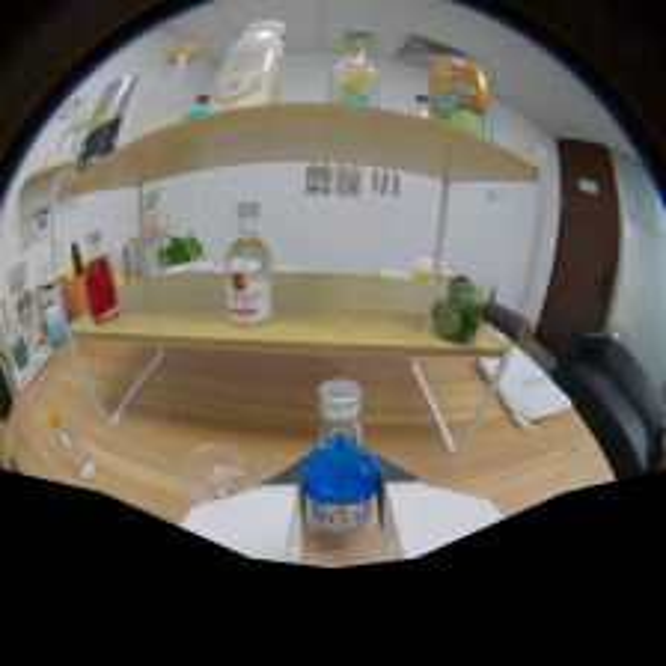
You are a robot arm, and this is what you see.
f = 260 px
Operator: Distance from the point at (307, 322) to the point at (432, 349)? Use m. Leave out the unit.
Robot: 0.106
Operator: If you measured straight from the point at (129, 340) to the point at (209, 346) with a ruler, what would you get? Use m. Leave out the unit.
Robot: 0.089
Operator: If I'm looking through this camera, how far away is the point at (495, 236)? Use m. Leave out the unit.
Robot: 1.874
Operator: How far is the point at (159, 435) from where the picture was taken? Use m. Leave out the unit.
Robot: 0.264
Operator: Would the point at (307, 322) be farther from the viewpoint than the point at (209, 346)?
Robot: Yes.
